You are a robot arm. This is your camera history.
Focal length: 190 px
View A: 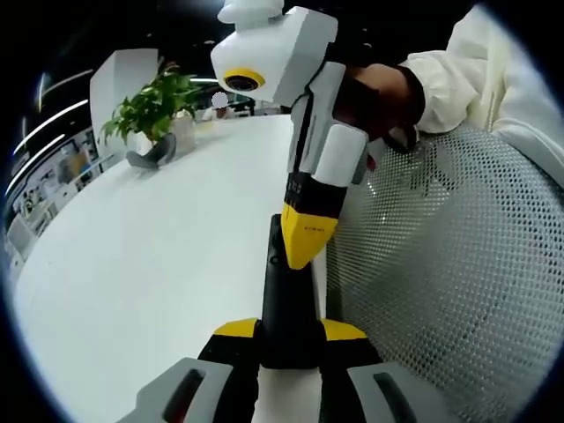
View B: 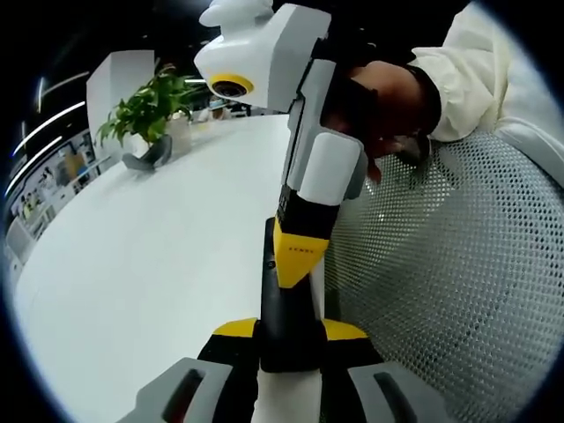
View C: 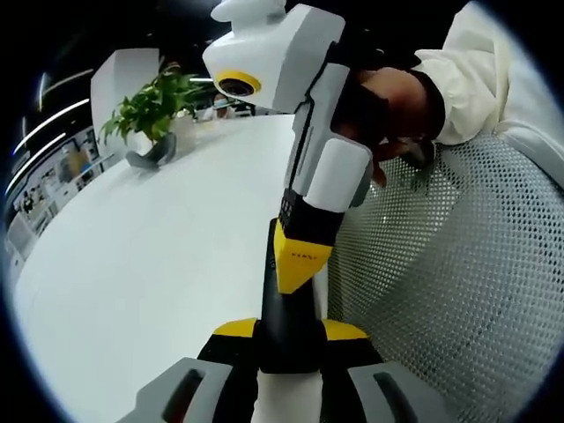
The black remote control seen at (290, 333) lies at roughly 4 inches from the camera.
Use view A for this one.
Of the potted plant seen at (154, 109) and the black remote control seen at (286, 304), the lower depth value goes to the black remote control.
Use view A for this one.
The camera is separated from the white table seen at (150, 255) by 7 inches.
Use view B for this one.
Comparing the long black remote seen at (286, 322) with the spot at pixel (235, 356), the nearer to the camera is the spot at pixel (235, 356).
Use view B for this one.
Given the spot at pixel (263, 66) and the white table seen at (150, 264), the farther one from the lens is the white table seen at (150, 264).
